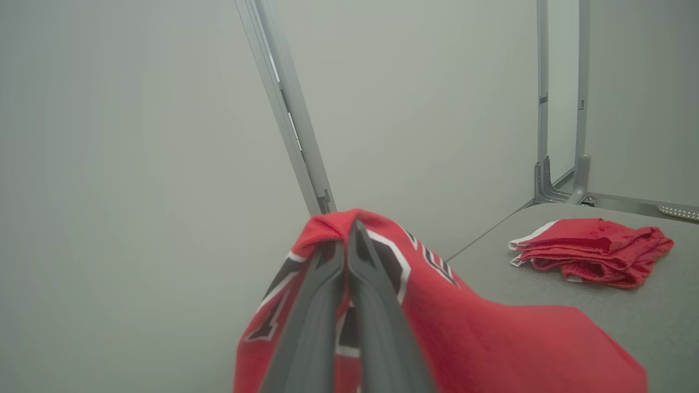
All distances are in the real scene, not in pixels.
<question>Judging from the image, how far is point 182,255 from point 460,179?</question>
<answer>Approx. 79.3 cm.</answer>
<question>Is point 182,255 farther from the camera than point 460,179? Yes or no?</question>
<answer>No.</answer>
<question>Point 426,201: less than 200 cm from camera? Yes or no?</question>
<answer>Yes.</answer>
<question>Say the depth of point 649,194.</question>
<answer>Approx. 85.5 cm.</answer>
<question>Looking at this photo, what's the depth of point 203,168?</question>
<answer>Approx. 48.1 cm.</answer>
